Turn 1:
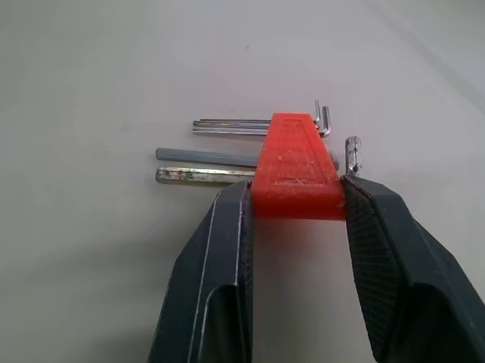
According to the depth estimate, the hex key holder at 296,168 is 10 cm from the camera.
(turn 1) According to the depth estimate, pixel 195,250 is 7 cm from the camera.
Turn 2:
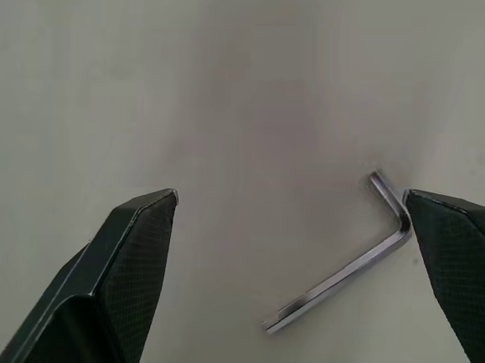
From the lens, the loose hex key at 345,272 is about 13 cm away.
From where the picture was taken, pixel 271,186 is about 13 cm away.
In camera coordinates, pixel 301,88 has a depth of 13 cm.
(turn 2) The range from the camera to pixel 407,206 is 10 cm.
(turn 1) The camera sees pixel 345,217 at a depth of 9 cm.
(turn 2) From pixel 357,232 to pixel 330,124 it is 4 cm.
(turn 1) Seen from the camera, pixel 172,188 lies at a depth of 11 cm.
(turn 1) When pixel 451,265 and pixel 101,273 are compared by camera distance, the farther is pixel 101,273.
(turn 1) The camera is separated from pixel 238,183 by 9 cm.
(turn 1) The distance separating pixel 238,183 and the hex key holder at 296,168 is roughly 2 cm.
